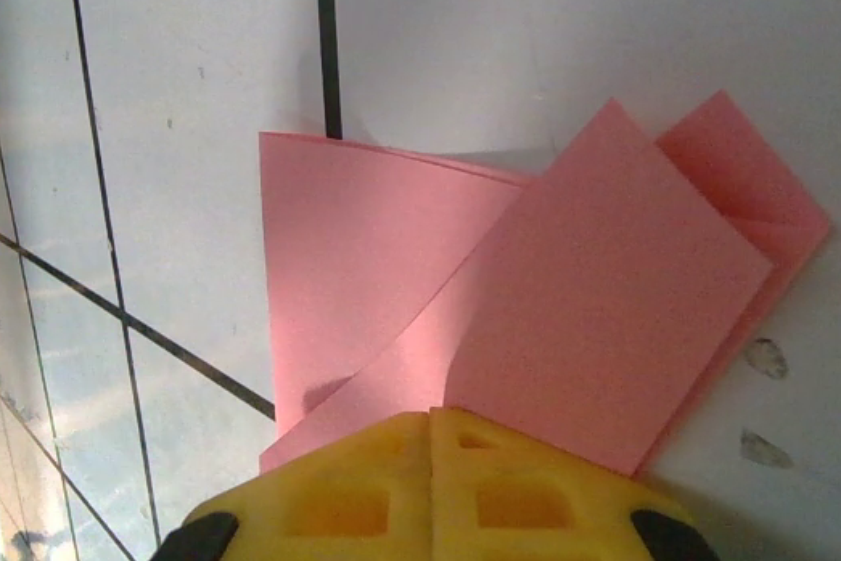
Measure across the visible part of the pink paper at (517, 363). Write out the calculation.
Actual size ≈ 3.1 cm
Edges: (442, 289), (629, 473)
Size in the image = √((629 - 442)² + (473 - 289)²) = 262 px
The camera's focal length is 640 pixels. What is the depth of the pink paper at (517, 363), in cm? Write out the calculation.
Depth = focal length · actual size / size in the image = 640 · 3.1 / 262 = 7.6 cm
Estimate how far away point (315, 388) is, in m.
0.11
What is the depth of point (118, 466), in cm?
21.2
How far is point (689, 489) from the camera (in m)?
0.07
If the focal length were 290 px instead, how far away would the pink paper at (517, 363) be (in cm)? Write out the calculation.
Depth = focal length · actual size / size in the image = 290 · 3.1 / 262 = 3.4 cm
